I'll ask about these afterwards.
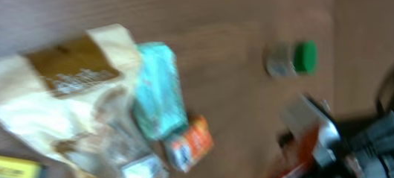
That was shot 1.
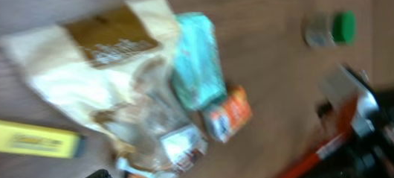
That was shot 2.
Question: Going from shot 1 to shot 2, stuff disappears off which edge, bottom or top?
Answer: top

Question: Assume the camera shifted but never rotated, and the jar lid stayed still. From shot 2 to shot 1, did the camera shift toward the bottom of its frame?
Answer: no

